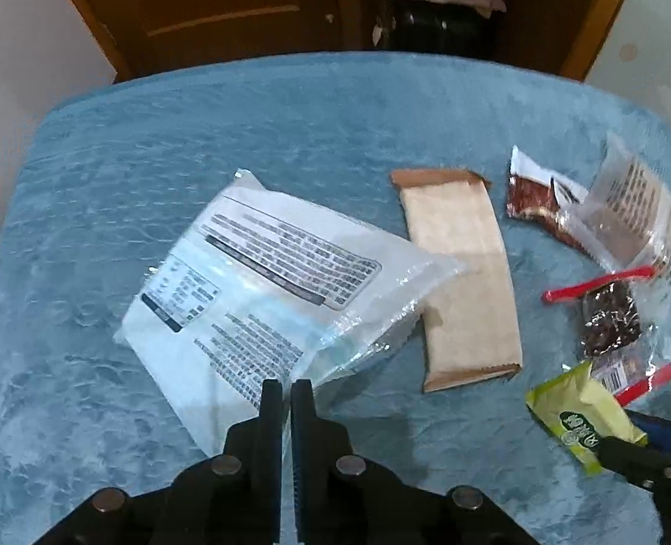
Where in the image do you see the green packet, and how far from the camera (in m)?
(579, 421), 0.150 m

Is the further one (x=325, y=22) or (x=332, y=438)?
(x=325, y=22)

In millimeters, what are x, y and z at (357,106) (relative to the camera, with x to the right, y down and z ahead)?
(18, -114, 242)

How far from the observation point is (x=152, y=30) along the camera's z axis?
0.98m

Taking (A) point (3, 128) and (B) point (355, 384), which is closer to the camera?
(B) point (355, 384)

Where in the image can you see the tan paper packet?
(460, 273)

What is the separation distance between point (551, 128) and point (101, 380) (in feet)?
1.17

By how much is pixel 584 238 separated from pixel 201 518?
0.768 feet

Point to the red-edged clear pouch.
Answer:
(610, 323)

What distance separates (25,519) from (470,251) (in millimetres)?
335

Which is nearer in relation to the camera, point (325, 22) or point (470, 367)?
point (470, 367)

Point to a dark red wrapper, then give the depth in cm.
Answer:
(534, 195), 20.4 cm

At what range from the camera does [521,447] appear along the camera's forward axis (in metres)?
0.17

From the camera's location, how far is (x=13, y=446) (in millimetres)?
163

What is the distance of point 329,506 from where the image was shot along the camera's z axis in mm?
67

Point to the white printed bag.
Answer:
(273, 299)

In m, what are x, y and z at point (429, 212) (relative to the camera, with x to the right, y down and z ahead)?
(0.053, -0.033, 0.204)

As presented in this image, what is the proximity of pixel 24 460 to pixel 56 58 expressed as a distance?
114.9 cm

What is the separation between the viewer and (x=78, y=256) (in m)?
0.21

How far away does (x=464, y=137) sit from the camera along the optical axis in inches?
9.19

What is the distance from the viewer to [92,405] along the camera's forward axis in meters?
0.18

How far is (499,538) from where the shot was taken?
2.15 inches
